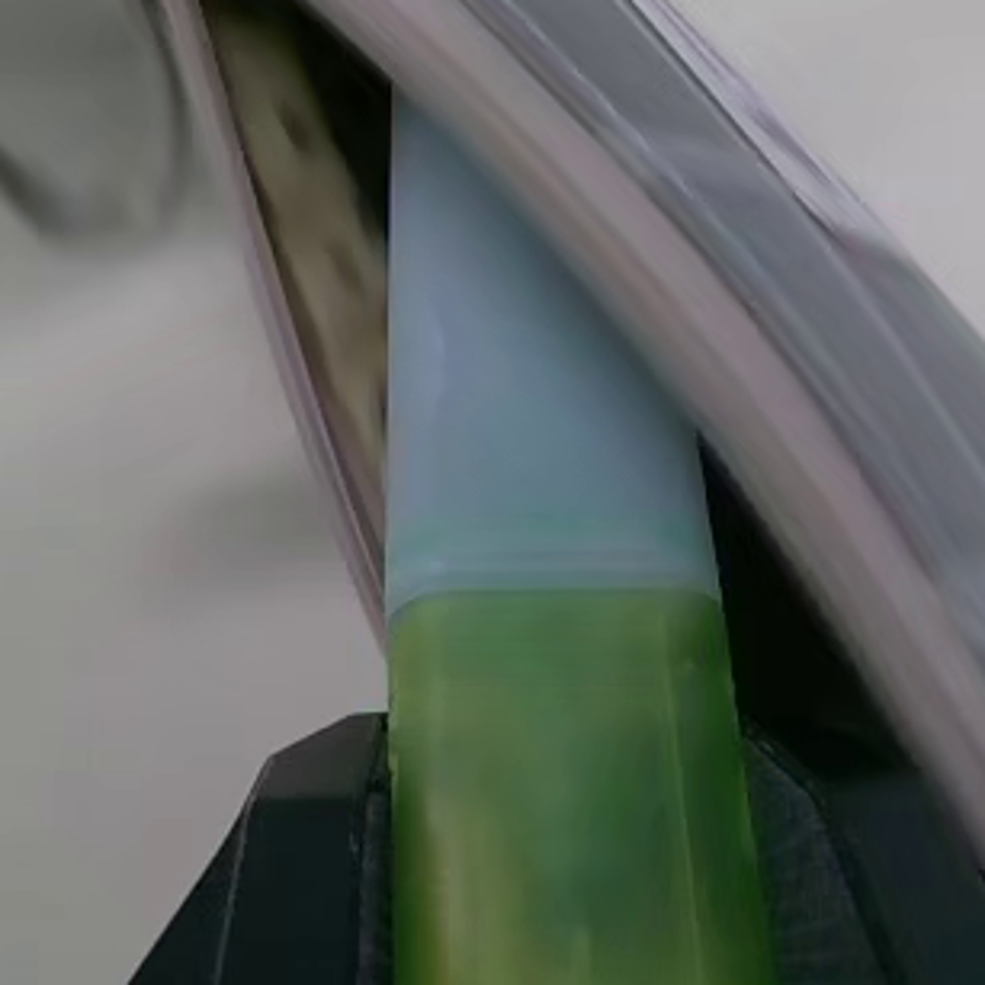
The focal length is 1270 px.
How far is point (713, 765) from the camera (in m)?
0.086
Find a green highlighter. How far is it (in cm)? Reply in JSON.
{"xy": [582, 935], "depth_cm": 8.1}
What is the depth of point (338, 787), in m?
0.080
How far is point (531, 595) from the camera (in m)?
0.091
